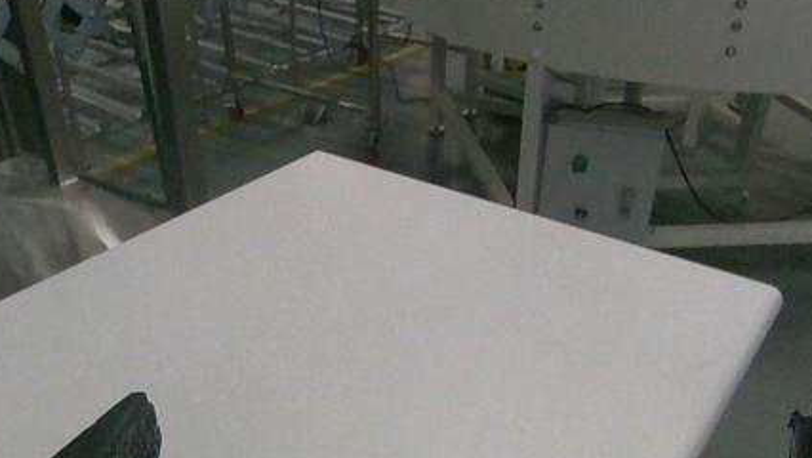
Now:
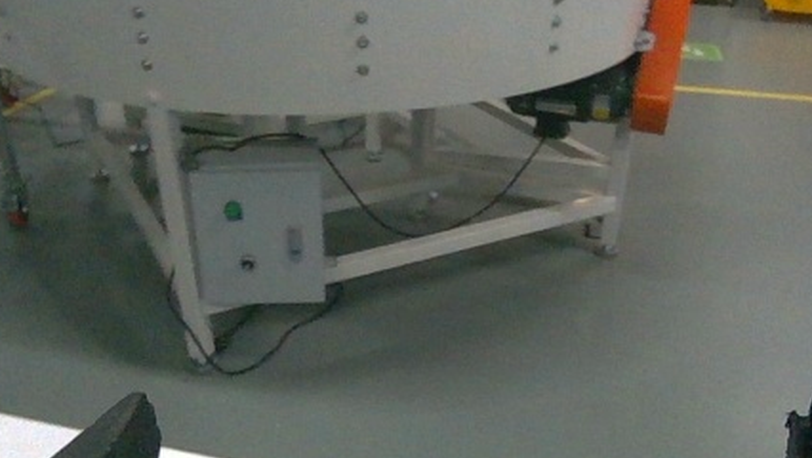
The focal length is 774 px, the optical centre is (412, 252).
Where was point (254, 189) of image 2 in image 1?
[602, 147]
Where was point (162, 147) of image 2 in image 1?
[533, 98]
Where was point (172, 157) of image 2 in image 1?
[539, 108]
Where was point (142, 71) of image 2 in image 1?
[531, 31]
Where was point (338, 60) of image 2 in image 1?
[710, 39]
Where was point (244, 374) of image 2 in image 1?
hidden
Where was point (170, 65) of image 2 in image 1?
[558, 29]
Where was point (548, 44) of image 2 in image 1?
out of view
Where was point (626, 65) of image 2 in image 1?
out of view
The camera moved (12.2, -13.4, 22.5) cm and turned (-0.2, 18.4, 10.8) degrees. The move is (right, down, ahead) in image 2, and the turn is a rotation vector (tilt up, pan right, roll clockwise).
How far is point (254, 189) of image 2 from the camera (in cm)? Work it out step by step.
Same point in image 1: (602, 147)
Lens distortion: small
With the camera's turn undone = (602, 147) rotated by (0.2, -18.4, -10.8) degrees = (328, 137)
Parallax in x = 328 - 254 = 74 px
Pixels from centre = 328 - 412 = -84 px
Depth = (focal length * move right - pixels from centre * move ahead) / parallax = (774 * 12.2 - (-84) * 22.5) / 74 = (9442.8 - (-1890)) / 74 = 11332.8 / 74 = 153.1 cm
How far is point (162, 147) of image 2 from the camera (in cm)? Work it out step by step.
Same point in image 1: (533, 98)
Lens distortion: small
With the camera's turn undone = (533, 98) rotated by (0.2, -18.4, -10.8) degrees = (252, 98)
Parallax in x = 252 - 162 = 90 px
Pixels from centre = 252 - 412 = -160 px
Depth = (focal length * move right - pixels from centre * move ahead) / parallax = (774 * 12.2 - (-160) * 22.5) / 90 = (9442.8 - (-3600)) / 90 = 13042.8 / 90 = 144.9 cm
